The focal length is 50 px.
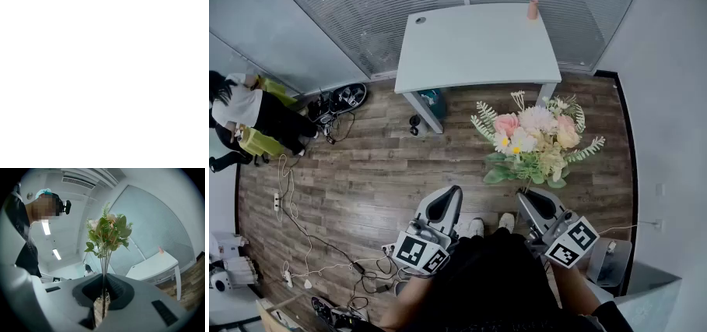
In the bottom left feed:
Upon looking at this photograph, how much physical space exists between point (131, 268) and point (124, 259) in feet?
1.066

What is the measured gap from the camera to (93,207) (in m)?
1.688

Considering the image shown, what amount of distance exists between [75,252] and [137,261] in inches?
172.46

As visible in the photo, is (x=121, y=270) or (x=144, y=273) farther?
(x=121, y=270)

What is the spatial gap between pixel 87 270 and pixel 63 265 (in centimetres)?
308.0

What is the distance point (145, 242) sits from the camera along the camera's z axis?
80.8 cm

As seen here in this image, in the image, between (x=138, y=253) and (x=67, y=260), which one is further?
(x=67, y=260)

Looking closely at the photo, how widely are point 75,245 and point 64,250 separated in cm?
91.8

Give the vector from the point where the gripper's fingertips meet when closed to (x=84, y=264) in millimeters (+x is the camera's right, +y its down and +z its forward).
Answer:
(-1500, 1193, 3686)

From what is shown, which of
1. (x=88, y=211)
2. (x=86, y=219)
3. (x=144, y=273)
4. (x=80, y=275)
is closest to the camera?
(x=144, y=273)

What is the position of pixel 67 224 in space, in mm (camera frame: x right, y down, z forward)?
(-1696, -1208, 1835)

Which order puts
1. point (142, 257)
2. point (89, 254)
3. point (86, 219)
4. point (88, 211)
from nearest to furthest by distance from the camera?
point (142, 257)
point (88, 211)
point (86, 219)
point (89, 254)

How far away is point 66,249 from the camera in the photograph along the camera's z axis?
307.6 centimetres

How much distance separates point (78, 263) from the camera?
388.3 cm

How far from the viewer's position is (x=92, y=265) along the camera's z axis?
8.977 ft

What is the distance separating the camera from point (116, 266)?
57.79 inches

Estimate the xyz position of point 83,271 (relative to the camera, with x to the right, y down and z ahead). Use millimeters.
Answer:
(-1606, 1851, 3646)

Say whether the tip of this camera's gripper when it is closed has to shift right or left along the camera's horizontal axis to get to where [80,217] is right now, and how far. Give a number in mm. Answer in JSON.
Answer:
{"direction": "left", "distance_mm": 1063}

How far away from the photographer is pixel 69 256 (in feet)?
12.544

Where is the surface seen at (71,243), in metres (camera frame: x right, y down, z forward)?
(-2.172, -0.378, 2.940)

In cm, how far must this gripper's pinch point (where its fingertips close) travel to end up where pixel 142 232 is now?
115.6

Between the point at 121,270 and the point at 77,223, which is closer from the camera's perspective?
the point at 121,270

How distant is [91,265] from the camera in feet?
9.444

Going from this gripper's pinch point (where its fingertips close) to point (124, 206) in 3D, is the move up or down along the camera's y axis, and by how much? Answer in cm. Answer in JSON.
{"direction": "up", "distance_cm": 111.2}

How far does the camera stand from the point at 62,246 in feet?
8.501

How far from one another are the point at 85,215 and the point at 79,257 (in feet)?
11.566

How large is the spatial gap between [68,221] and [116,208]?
2109 mm
